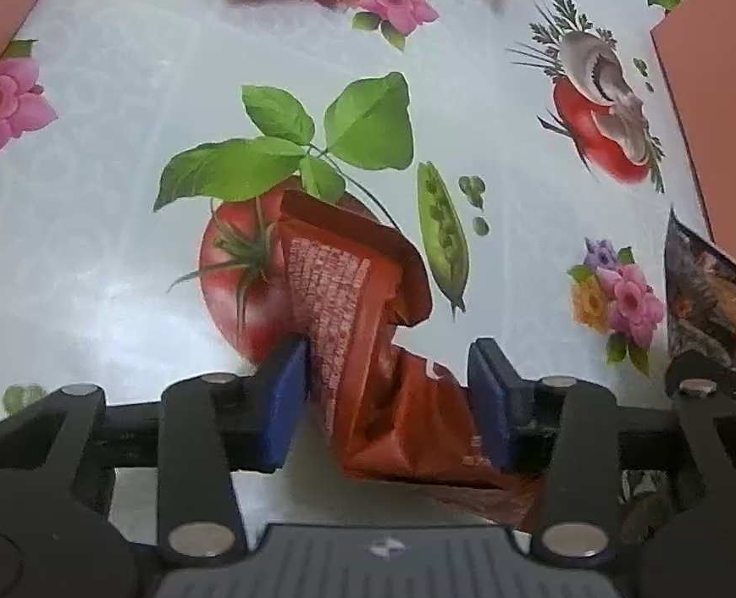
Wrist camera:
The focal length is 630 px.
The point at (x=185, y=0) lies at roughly 21.3 cm from the camera.
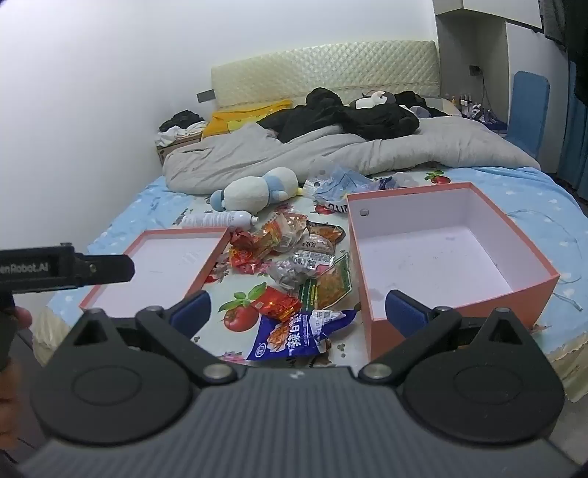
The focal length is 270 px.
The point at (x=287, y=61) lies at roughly 181.1 cm from the camera.
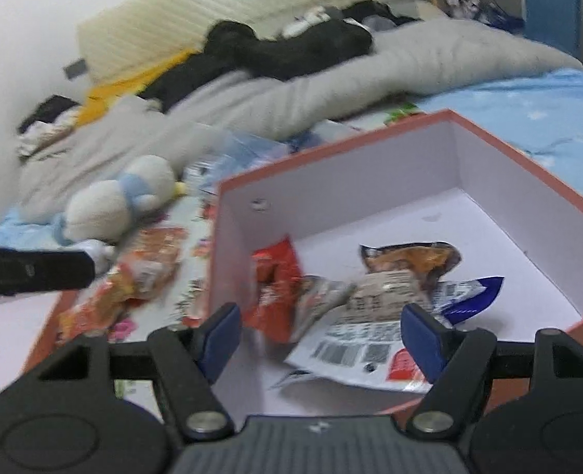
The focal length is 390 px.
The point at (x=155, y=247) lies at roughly 59.4 cm from the camera.
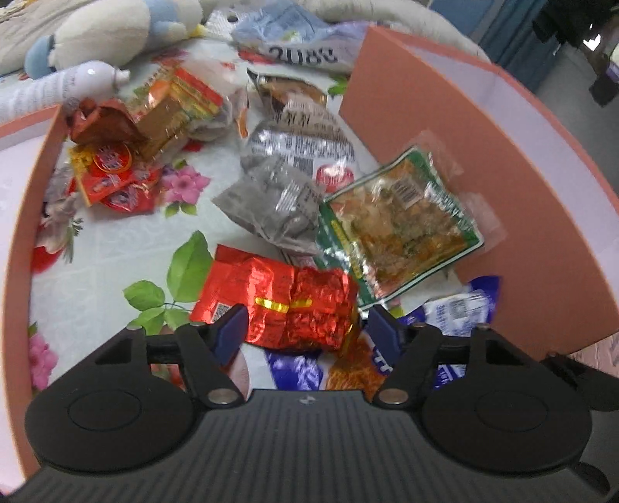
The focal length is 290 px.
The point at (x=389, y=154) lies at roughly 26.8 cm from the camera.
